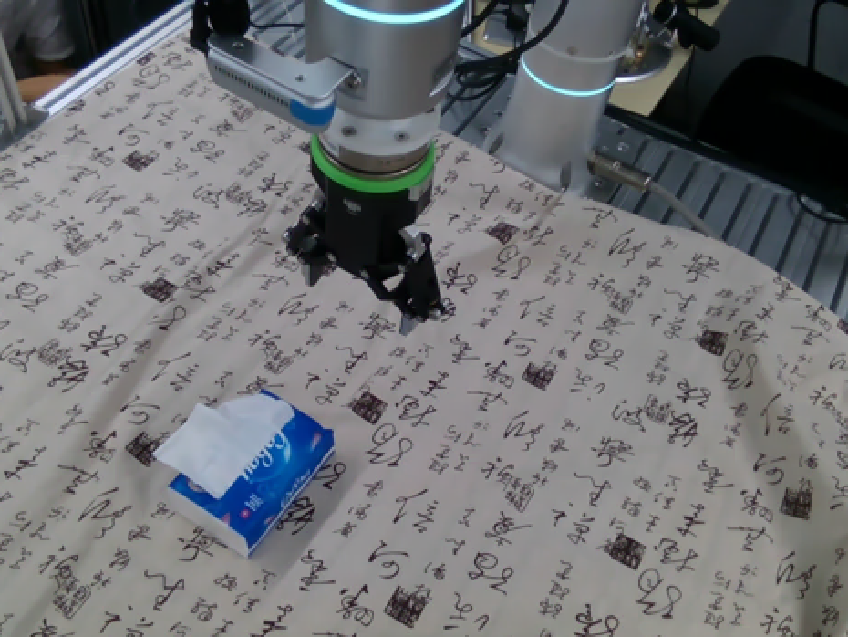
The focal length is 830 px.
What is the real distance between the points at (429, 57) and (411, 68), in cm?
1.3
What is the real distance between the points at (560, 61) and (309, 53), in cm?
54.7
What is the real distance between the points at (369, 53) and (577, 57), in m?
0.562
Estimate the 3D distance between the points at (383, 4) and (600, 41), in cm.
57.4
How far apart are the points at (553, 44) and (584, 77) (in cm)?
5.6
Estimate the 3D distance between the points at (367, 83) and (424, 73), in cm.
3.5
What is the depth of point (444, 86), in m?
0.530
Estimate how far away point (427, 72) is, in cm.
50.3
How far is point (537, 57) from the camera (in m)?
1.008
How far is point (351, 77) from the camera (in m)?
0.500
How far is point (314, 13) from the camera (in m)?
0.488
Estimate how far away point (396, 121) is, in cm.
52.4
